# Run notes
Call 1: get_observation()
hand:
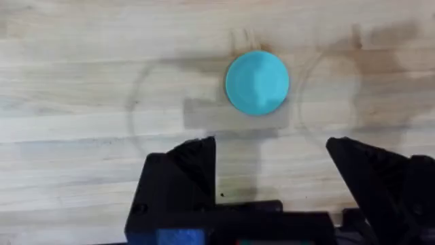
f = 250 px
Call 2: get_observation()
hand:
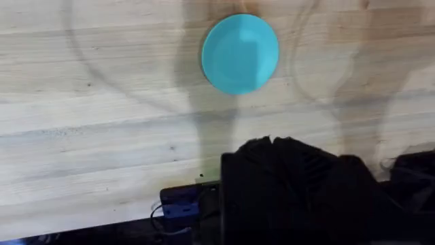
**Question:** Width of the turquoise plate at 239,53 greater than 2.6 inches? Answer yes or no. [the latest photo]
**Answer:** yes

